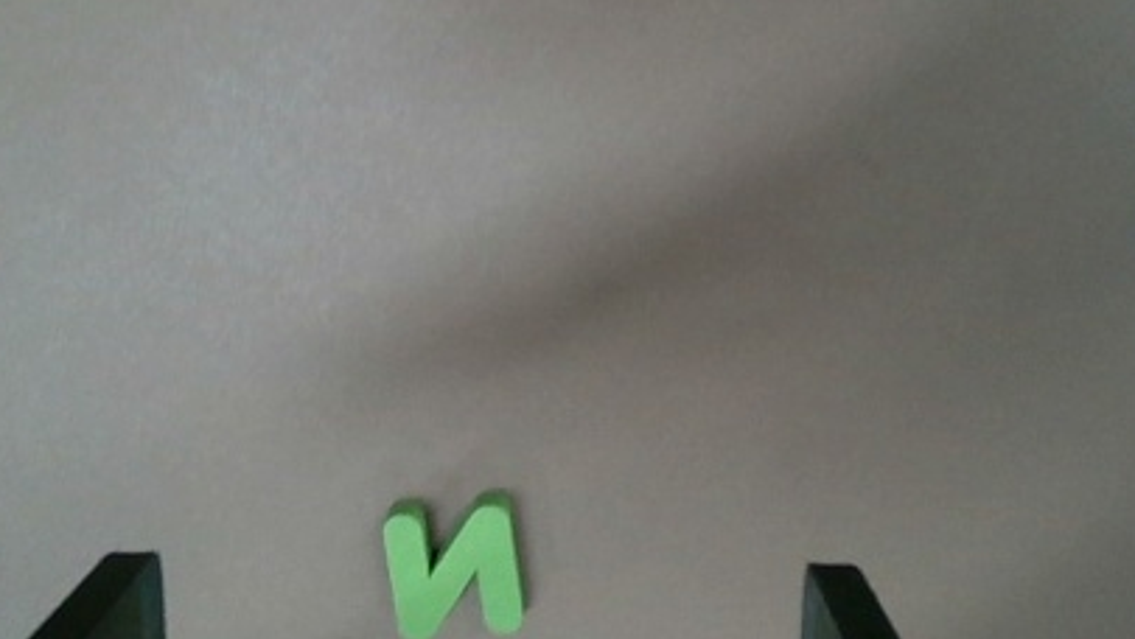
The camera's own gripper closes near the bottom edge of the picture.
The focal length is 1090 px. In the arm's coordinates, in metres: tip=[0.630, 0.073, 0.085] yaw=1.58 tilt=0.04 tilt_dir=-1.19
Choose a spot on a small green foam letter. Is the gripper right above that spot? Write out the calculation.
Small green foam letter: at (483, 550)
Where the gripper would land: (523, 432)
Gap right in the picture ≈ -0.010 m
Gap up in the picture ≈ -0.027 m
Picture right, in the arm's axes = (cos(yaw), sin(yaw)) = (cos(1.58), sin(1.58)) = (-0.009, 1.000)
Picture up, in the arm's axes = (-sin(yaw), cos(yaw)) = (-1.000, -0.009)
Move = gap right · picture right + gap up · picture up = -0.010 · (-0.009, 1.000) + (-0.027) · (-1.000, -0.009) = (0.027, -0.010) m
New position = tip + move = (0.630, 0.073) + (0.027, -0.010) = (0.657, 0.063) m
Distance to move = √(0.027² + (-0.010)²) = 0.029 m
Lined up (within 0.02 m)? 0.029 ≥ 0.02, so no
